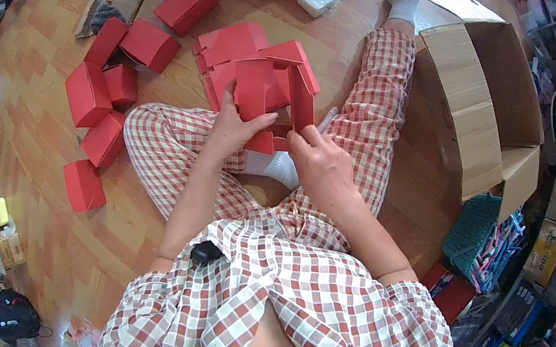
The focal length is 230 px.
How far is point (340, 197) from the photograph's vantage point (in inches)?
11.62

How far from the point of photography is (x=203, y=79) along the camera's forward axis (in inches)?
21.29

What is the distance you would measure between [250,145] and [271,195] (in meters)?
0.229

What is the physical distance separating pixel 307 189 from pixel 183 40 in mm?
541

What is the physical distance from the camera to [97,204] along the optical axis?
590mm

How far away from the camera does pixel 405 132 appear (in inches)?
23.58

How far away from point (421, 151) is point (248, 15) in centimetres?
61.7

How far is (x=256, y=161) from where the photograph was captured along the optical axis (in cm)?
51.0

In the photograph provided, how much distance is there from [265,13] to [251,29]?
0.070m

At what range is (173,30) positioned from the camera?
517 mm

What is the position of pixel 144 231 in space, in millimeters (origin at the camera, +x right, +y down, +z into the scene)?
(-398, 181, 604)

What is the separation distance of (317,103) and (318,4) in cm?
27.1

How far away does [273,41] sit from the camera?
0.533 meters

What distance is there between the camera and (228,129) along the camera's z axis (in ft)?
1.092

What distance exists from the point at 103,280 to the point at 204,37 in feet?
2.981

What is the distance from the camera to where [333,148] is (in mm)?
293

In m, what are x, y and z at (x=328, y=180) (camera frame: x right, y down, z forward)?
(0.063, 0.009, 0.288)

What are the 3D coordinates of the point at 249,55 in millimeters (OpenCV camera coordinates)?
(-66, -296, 523)
